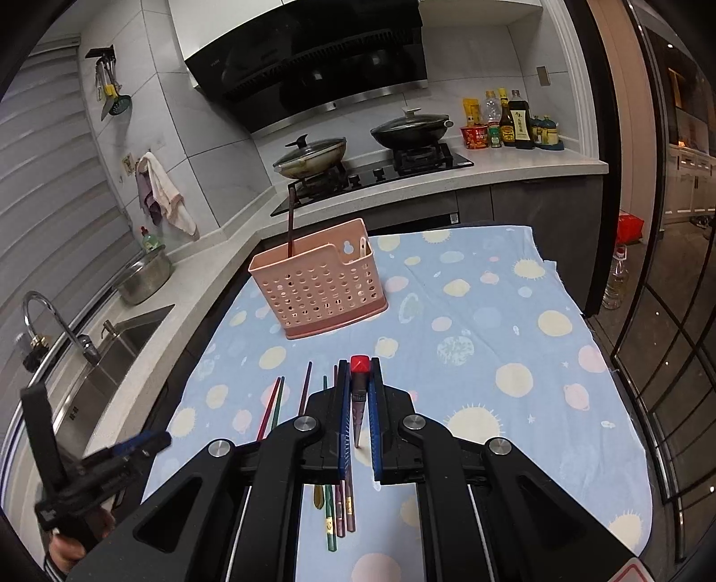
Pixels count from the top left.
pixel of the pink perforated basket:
[320, 287]
